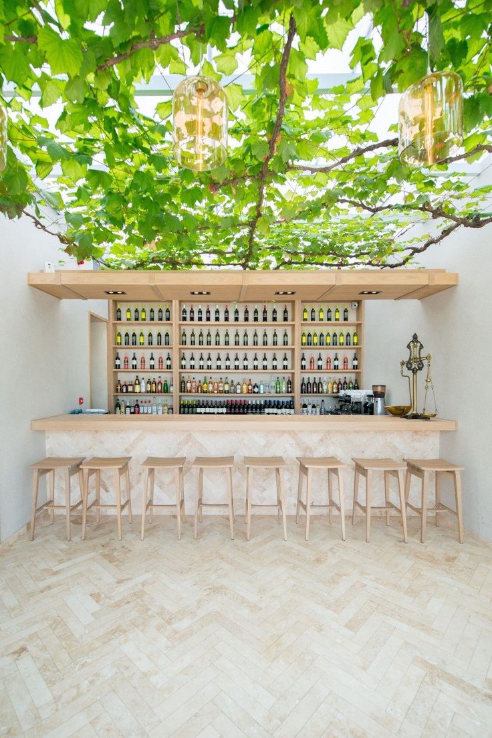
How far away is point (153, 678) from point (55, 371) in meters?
2.89

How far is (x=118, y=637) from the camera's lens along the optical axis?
1.74 metres

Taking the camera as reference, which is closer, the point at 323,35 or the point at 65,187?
the point at 323,35

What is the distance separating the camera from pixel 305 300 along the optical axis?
4047 millimetres

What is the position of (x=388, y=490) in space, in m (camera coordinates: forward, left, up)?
(3.15, -1.23, -1.05)

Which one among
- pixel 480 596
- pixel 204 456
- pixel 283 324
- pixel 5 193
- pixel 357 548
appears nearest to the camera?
pixel 5 193

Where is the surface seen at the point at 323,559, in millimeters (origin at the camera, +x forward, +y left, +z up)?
(2496, -530, -1303)

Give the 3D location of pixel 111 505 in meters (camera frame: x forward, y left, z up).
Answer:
(3.15, 1.16, -1.18)

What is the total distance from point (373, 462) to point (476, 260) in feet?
6.07

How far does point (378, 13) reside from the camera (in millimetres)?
1016

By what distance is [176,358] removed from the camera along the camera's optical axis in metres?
4.52

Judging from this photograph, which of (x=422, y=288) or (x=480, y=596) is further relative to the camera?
(x=422, y=288)

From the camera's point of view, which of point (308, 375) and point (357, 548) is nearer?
point (357, 548)

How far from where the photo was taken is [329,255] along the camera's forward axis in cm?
413

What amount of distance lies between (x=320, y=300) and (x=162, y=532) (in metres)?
3.12

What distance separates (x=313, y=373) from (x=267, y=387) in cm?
63

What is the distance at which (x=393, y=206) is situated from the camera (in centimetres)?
272

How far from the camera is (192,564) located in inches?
94.7

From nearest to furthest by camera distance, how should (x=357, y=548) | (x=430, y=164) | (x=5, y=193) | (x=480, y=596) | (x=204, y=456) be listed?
(x=430, y=164) < (x=5, y=193) < (x=480, y=596) < (x=357, y=548) < (x=204, y=456)

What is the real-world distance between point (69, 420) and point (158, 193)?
2.01 metres

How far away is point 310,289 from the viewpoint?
3451 mm

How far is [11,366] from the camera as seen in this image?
287 cm

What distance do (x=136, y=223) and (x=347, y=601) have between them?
2.84 m
